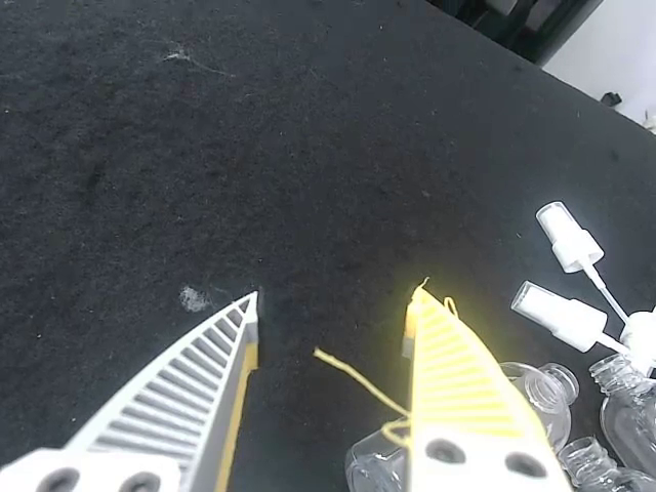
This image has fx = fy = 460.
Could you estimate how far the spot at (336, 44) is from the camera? The spot at (336, 44) lies at roughly 336 millimetres from the camera.
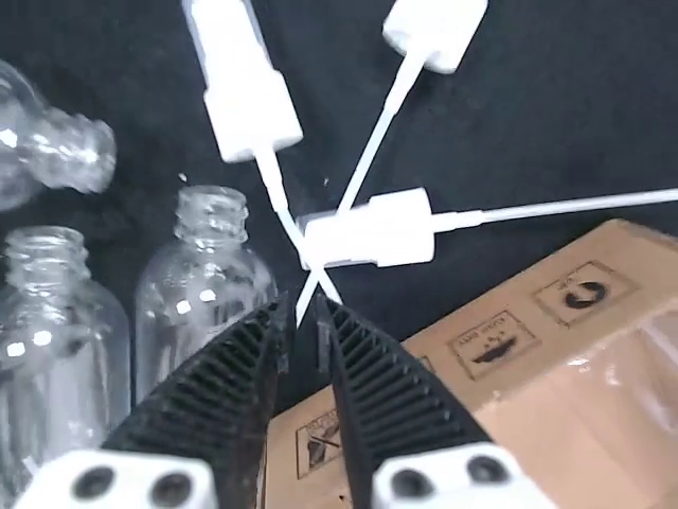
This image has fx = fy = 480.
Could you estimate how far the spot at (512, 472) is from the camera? The spot at (512, 472) lies at roughly 75 millimetres from the camera.
